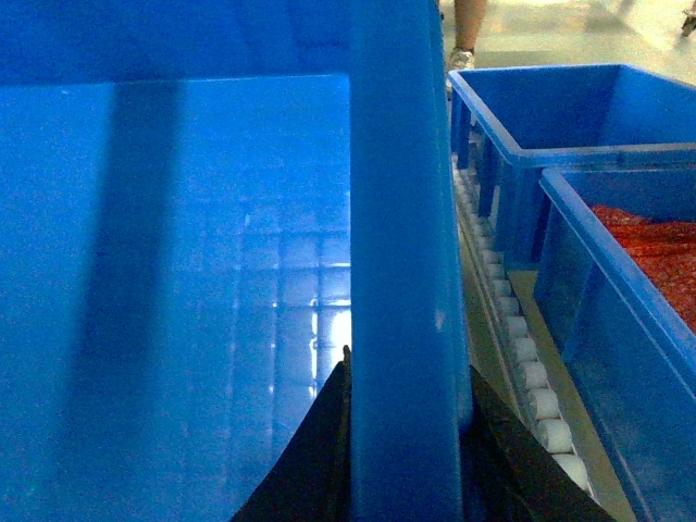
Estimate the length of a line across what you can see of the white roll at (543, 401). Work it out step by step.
Actual size ≈ 2.8 cm
Opposite edges: (542, 389), (545, 418)
Size in pixels = √((545 - 542)² + (418 - 389)²) = 29 px
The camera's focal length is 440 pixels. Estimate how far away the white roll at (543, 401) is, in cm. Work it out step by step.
Distance = focal length × actual size / size in pixels = 440 × 2.8 / 29 = 42.5 cm
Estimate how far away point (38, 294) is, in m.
0.236
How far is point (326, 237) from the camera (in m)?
0.241
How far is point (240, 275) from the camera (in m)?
0.237
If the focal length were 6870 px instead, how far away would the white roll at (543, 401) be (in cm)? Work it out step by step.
Distance = focal length × actual size / size in pixels = 6870 × 2.8 / 29 = 663.3 cm
